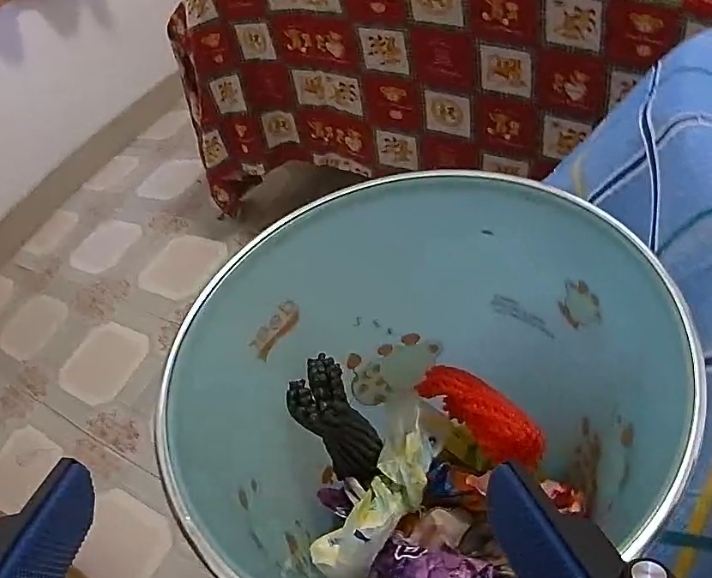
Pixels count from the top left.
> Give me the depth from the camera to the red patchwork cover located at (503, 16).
66.5 cm.
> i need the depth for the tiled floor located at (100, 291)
121.3 cm.
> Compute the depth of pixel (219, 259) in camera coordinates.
121.1 cm.
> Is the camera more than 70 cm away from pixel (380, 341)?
No.
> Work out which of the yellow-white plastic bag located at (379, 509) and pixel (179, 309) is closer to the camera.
The yellow-white plastic bag located at (379, 509).
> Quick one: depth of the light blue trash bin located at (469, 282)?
31.6 cm.
